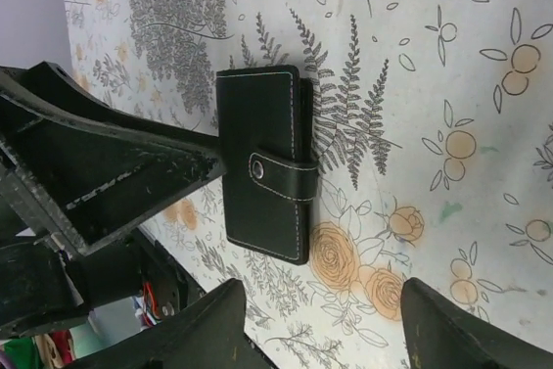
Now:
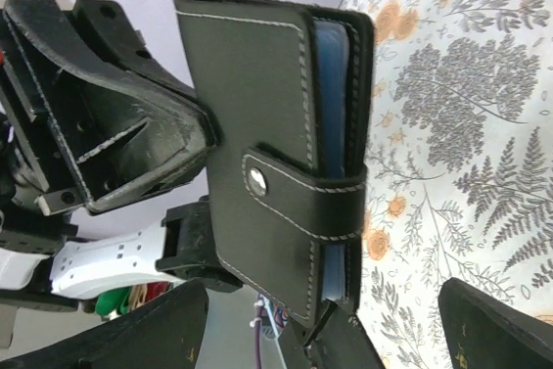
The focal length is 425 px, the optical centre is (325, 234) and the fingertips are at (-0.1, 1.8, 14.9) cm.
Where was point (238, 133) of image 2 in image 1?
out of view
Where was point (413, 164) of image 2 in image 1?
[178, 120]
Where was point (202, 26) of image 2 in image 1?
out of view
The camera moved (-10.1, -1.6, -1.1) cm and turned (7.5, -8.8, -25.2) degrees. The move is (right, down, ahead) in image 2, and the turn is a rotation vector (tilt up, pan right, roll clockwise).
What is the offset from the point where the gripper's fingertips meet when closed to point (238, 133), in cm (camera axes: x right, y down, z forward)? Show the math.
Match in image 1: out of view, so can't triangulate
Estimated depth: about 14.8 cm
Right of the camera = (x - centre x) * depth / focal length = (238 - 325) * 14.8 / 425 = -3.0 cm
Down from the camera = (y - centre y) * depth / focal length = (133 - 234) * 14.8 / 425 = -3.5 cm
Offset = (right, down, depth) - fingertips = (-3.0, -3.5, 14.8) - (-0.1, 1.8, 14.9) = (-2.9, -5.3, -0.1) cm
Between the fingers? no
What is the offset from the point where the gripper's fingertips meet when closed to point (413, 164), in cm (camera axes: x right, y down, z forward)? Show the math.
Match in image 1: (178, 120)
Lens distortion: small
Without the rotation = (178, 120) rotated by (-7.5, 8.8, 25.2) degrees = (296, 145)
Shift in x = 296 - 413 = -117 px
Pixels from centre = 296 - 325 = -29 px
Depth = (focal length * move right - pixels from centre * move ahead) / shift = (425 * (-10.1) - (-29) * (-1.1)) / (-117) = (-4292.5 - 31.9) / (-117) = -4324.4 / (-117) = 37.0 cm
Right of the camera = (x - centre x) * depth / focal length = (413 - 325) * 37.0 / 425 = 7.7 cm
Down from the camera = (y - centre y) * depth / focal length = (164 - 234) * 37.0 / 425 = -6.1 cm
Offset = (right, down, depth) - fingertips = (7.7, -6.1, 37.0) - (-0.1, 1.8, 14.9) = (7.8, -7.9, 22.1) cm
Between the fingers? no
